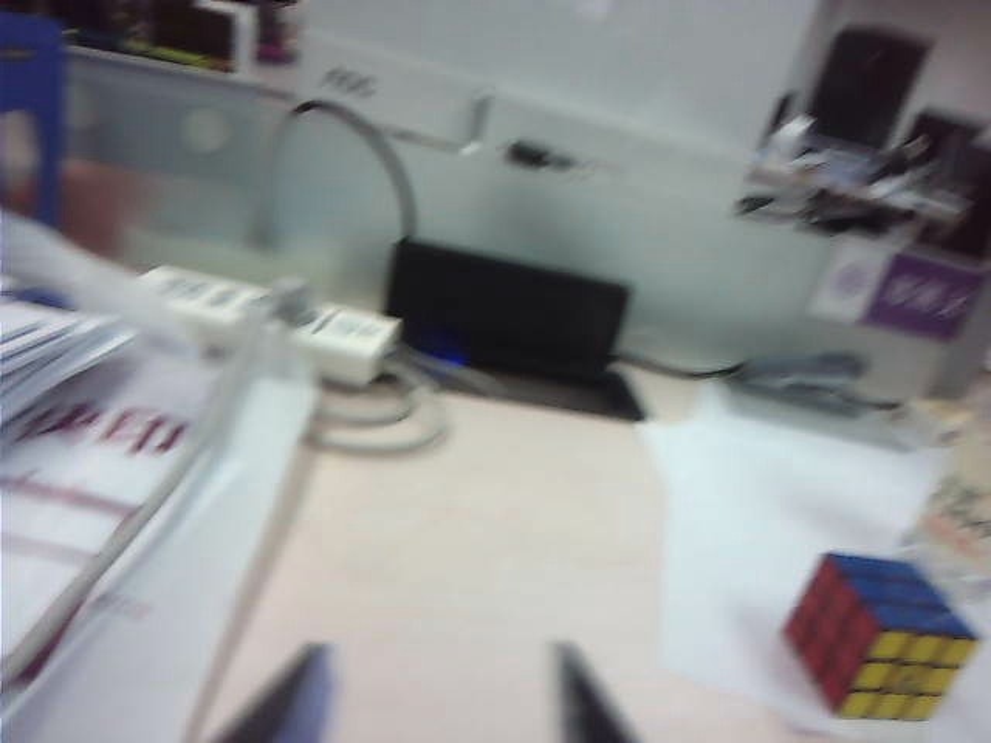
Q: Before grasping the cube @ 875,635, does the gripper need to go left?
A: No.
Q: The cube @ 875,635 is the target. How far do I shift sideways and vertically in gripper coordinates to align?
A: Right by 181 mm / down by 192 mm.
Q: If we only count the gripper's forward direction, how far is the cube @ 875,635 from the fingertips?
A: 170 mm.
